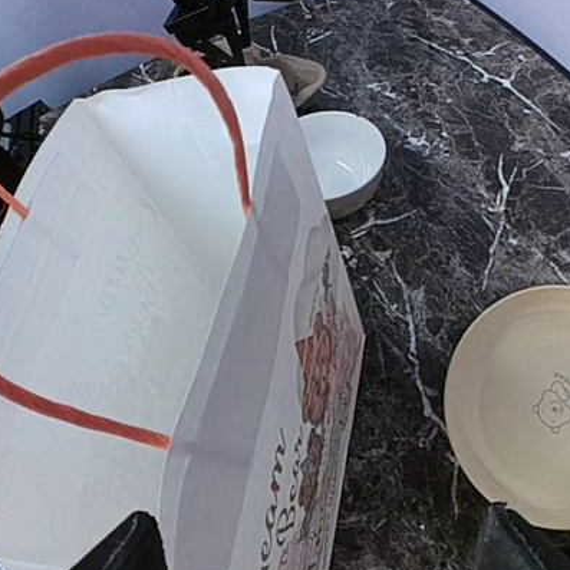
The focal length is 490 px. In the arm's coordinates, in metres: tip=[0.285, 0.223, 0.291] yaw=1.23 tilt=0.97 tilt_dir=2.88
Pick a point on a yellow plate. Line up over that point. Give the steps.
Yellow plate: pixel (562, 405)
Spot straight below the gripper: (370, 543)
Offset right in the image ≈ 0.160 m
Offset up in the image ≈ 0.095 m
Image right, in the arm's axes = (cos(yaw), sin(yaw)) = (cos(1.23), sin(1.23)) = (0.334, 0.942)
Image up, in the arm's axes = (-sin(yaw), cos(yaw)) = (-0.942, 0.334)
Move = offset right × image right + offset up × image up = 0.160 × (0.334, 0.942) + 0.095 × (-0.942, 0.334) = (-0.036, 0.182) m
New position = tip + move = (0.285, 0.223) + (-0.036, 0.182) = (0.249, 0.405) m
Length of the move = √((-0.036)² + 0.182²) = 0.186 m
Lined up already (within 0.02 m)? 0.186 ≥ 0.02, so no
